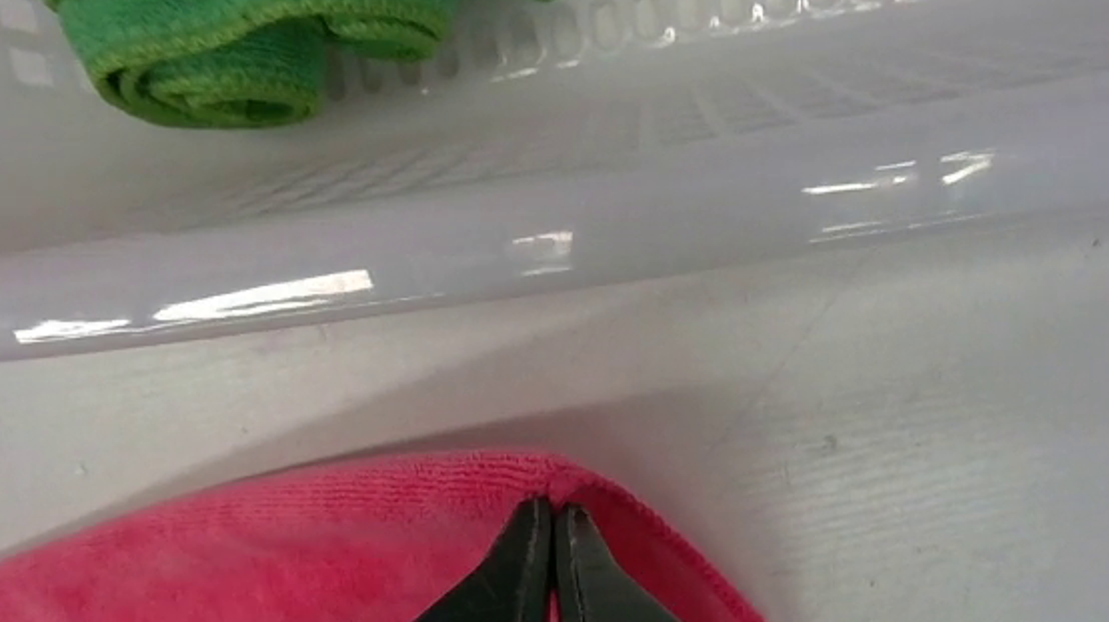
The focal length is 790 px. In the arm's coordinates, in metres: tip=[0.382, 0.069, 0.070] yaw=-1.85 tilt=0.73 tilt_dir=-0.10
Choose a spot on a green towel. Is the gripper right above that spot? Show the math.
Green towel: pixel (227, 25)
Where the gripper would land: (590, 461)
Gap right in the image ≈ -0.053 m
Gap up in the image ≈ 0.088 m
Image right, in the arm's axes = (cos(yaw), sin(yaw)) = (cos(-1.85), sin(-1.85)) = (-0.276, -0.961)
Image up, in the arm's axes = (-sin(yaw), cos(yaw)) = (0.961, -0.276)
Move = gap right × image right + gap up × image up = -0.053 × (-0.276, -0.961) + 0.088 × (0.961, -0.276) = (0.099, 0.027) m
Target = tip + move = (0.382, 0.069) + (0.099, 0.027) = (0.481, 0.096) m
Length of the move = √(0.099² + 0.027²) = 0.103 m
Lined up (within 0.02 m)? 0.103 ≥ 0.02, so no
